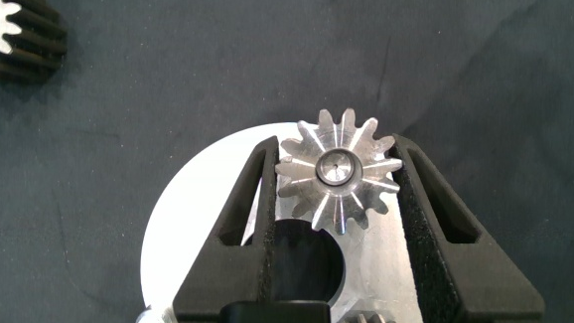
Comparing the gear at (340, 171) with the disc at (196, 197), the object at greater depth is the disc.
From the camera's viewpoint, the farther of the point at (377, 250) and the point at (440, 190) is the point at (377, 250).
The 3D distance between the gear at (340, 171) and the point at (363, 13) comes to 3.5 inches.
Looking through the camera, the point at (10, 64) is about 5.4 inches away.
